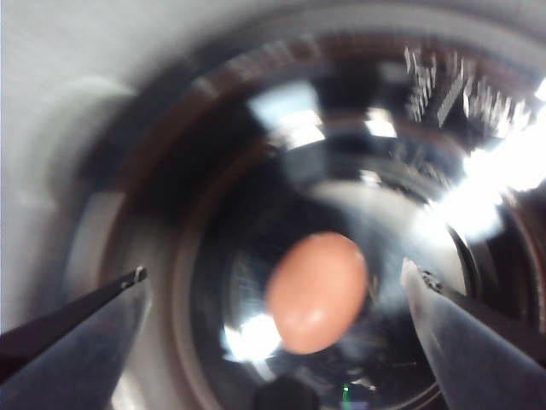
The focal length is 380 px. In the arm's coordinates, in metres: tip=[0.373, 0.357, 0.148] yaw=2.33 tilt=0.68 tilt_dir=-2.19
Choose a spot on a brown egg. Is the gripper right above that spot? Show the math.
Brown egg: pixel (317, 286)
Going straight down, the gripper lands at: (292, 288)
Gap right in the picture ≈ 0.011 m
Gap up in the picture ≈ 0.000 m
Picture right, in the arm's axes = (cos(yaw), sin(yaw)) = (cos(2.33), sin(2.33)) = (-0.688, 0.725)
Picture up, in the arm's axes = (-sin(yaw), cos(yaw)) = (-0.725, -0.688)
Move = gap right · picture right + gap up · picture up = 0.011 · (-0.688, 0.725) + 0.000 · (-0.725, -0.688) = (-0.008, 0.008) m
Goal = tip + move = (0.373, 0.357) + (-0.008, 0.008) = (0.365, 0.365) m
Length of the move = √((-0.008)² + 0.008²) = 0.011 m
Lined up (within 0.02 m)? 0.011 < 0.02, so yes
